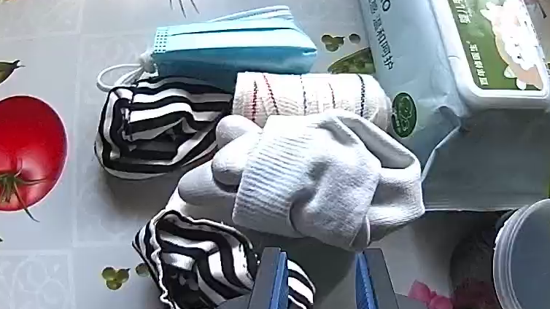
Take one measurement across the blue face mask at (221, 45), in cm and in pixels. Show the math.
Physical size ≈ 3.7 cm
Opposite edges: (217, 18), (229, 85)
Apparent size = √((229 - 217)² + (85 - 18)²) = 68 px
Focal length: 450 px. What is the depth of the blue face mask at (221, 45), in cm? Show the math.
Depth = focal length × physical size / apparent size = 450 × 3.7 / 68 = 24.5 cm
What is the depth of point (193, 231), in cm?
18.3
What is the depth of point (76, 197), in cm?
21.3
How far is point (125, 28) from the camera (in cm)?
24.8
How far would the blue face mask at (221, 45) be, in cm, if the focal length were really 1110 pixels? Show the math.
Depth = focal length × physical size / apparent size = 1110 × 3.7 / 68 = 60.4 cm
